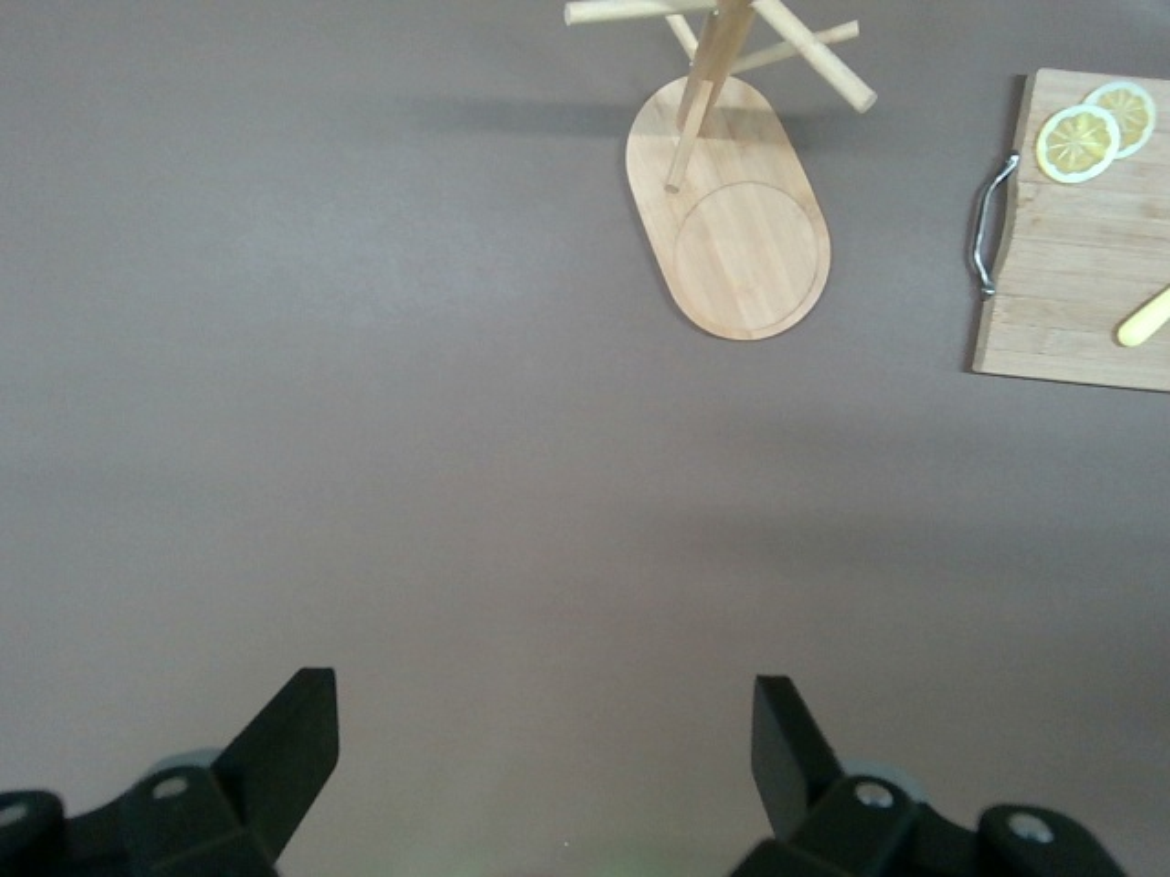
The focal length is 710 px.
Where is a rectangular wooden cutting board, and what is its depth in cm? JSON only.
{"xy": [1083, 260], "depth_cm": 57.4}
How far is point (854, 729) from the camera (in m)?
0.66
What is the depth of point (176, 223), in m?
0.60
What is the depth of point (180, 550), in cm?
65.0
